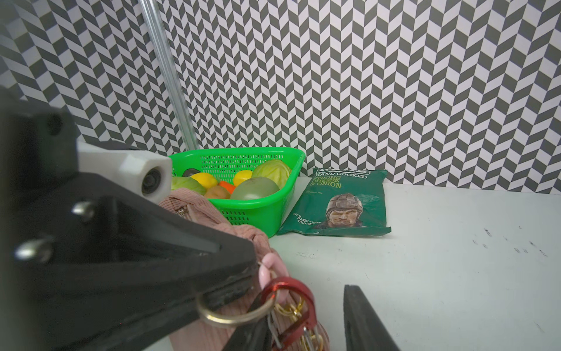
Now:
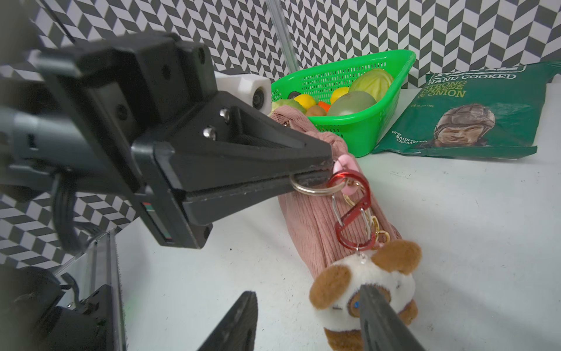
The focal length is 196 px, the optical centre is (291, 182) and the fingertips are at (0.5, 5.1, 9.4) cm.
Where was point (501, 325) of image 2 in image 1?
out of view
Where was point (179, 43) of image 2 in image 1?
[15, 103]
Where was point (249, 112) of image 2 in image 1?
[134, 205]
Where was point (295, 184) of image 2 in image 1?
[204, 310]
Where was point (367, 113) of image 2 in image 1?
[272, 199]
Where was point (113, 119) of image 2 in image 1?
out of view
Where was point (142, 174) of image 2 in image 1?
out of view
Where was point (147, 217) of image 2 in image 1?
out of view
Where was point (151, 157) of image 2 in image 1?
out of view
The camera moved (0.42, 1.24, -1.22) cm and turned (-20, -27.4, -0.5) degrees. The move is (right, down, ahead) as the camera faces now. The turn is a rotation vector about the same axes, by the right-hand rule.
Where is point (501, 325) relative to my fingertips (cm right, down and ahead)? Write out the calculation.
In image 1: out of view, so can't triangulate
Depth ~ 15.5 cm
Right of the camera ~ 16.7 cm
Down from the camera ~ 10.7 cm
From the fingertips = (right, down, depth) - fingertips = (16.7, 10.7, 15.5) - (0.5, 5.1, 9.4) = (16.2, 5.6, 6.1) cm
Between the fingers? no
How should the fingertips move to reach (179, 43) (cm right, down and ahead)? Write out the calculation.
In image 1: (15, 103)
Lens distortion: small, but non-square pixels can throw off triangulation
Depth ~ 10.1 cm
Right of the camera ~ -5.8 cm
Down from the camera ~ -6.7 cm
From the fingertips = (right, down, depth) - fingertips = (-5.8, -6.7, 10.1) - (0.5, 5.1, 9.4) = (-6.3, -11.8, 0.7) cm
Between the fingers? no
